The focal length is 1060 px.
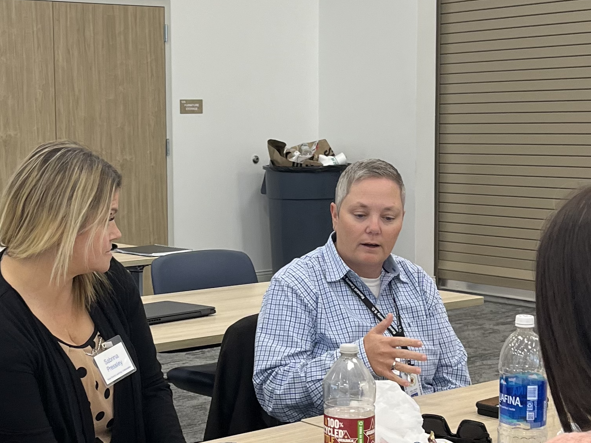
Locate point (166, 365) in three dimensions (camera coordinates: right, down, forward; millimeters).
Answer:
(-755, 848, 6173)

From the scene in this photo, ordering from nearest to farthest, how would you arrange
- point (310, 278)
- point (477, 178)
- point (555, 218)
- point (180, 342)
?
point (555, 218) → point (310, 278) → point (180, 342) → point (477, 178)

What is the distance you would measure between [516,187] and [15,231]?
6162 mm

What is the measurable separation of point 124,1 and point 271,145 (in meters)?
1.65

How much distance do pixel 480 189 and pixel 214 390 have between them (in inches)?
228

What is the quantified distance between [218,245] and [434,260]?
1.77m

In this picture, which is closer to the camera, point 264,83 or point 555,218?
point 555,218

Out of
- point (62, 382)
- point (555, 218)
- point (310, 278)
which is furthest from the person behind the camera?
point (310, 278)

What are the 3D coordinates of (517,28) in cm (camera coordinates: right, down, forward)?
(161, -140, 808)

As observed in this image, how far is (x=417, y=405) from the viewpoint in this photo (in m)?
2.52

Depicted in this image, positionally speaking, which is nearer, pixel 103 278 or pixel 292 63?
pixel 103 278

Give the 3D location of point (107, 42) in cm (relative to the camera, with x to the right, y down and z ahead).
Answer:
(-141, -134, 796)

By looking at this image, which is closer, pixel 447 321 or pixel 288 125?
pixel 447 321

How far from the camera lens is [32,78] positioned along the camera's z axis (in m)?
7.62

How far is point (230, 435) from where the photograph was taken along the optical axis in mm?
2573

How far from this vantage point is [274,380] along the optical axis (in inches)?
109

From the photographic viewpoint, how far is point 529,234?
812 cm

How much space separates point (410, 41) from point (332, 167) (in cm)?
114

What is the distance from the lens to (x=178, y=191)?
8451 millimetres

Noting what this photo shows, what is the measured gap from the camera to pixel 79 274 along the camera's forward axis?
255cm

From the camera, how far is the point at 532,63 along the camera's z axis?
8.01 m

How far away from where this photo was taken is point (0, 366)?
228 centimetres

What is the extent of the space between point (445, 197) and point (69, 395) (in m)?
6.58
